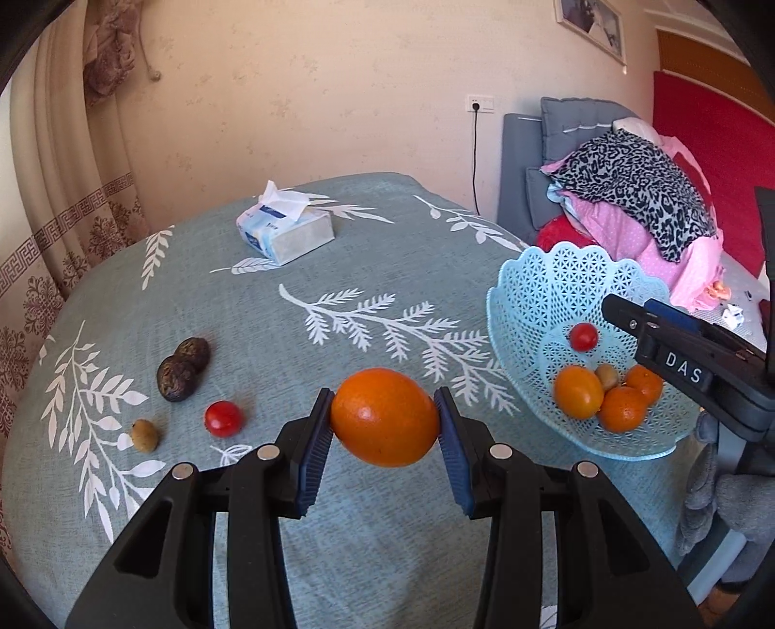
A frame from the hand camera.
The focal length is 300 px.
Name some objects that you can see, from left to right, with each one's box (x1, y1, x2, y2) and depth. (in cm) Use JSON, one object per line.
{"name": "small brown nut", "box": [130, 419, 159, 453], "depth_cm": 16.9}
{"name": "small brown nut", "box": [174, 337, 211, 374], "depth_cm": 23.8}
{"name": "red cherry tomato", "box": [204, 401, 244, 438], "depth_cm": 18.6}
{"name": "tissue pack", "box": [236, 203, 334, 265], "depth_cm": 34.3}
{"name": "light blue plastic basket", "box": [487, 242, 699, 461], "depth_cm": 25.9}
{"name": "gray cushion", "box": [526, 167, 562, 230], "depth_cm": 129.9}
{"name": "gray cushion", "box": [541, 97, 638, 164], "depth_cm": 107.7}
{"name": "red cherry tomato", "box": [569, 323, 598, 352], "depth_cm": 21.7}
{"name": "small brown nut", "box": [595, 363, 619, 392], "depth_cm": 18.2}

